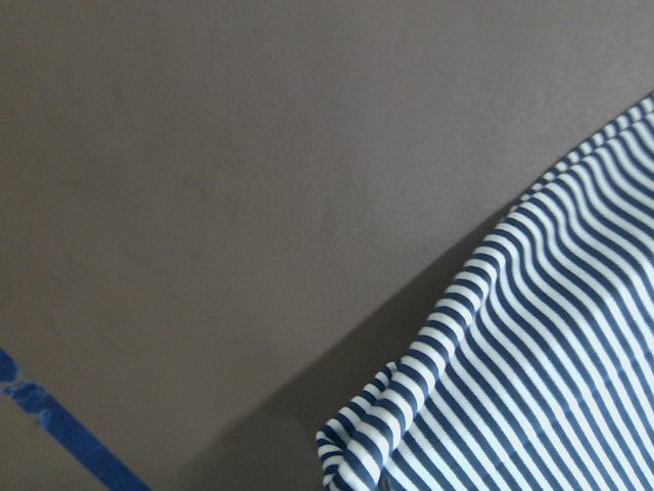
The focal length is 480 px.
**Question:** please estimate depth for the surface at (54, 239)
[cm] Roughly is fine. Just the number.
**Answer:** 16

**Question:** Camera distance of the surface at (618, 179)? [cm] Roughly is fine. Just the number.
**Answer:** 18

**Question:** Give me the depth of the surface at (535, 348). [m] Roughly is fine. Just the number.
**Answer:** 0.17

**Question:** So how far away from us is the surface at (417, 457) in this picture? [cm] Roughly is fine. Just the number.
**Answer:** 17

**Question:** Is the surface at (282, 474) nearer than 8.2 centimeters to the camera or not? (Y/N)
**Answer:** N.

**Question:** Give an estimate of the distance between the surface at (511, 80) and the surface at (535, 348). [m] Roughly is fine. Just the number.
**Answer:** 0.10

